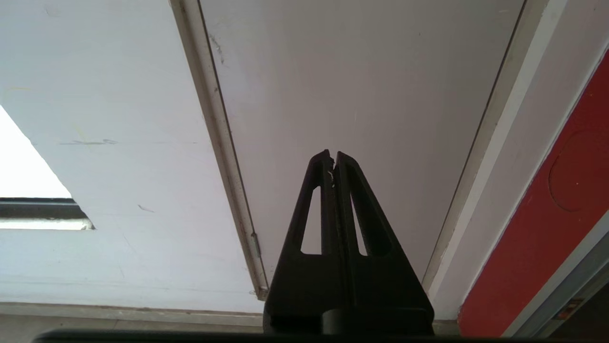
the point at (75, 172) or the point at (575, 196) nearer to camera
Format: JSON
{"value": "point at (575, 196)"}

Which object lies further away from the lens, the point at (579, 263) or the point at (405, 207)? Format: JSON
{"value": "point at (405, 207)"}

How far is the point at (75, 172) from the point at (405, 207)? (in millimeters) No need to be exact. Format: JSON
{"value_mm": 779}

